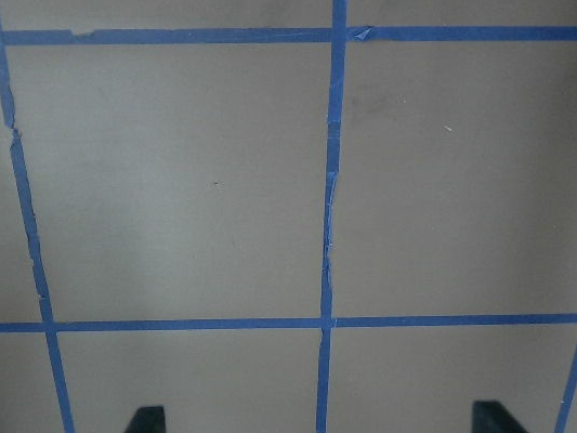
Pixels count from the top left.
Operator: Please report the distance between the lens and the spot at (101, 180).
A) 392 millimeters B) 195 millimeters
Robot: A
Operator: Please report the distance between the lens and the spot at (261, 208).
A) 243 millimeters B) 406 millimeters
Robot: B
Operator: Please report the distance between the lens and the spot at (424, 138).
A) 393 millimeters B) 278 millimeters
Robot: A
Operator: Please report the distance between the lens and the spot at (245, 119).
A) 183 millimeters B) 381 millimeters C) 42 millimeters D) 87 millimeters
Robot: B
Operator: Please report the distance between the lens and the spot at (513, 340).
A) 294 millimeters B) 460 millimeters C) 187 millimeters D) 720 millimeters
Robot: B
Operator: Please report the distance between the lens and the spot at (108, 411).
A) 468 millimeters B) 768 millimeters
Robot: A
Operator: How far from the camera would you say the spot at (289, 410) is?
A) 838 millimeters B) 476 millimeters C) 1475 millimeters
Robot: B
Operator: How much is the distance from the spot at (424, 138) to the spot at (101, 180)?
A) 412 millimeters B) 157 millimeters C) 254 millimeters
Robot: C
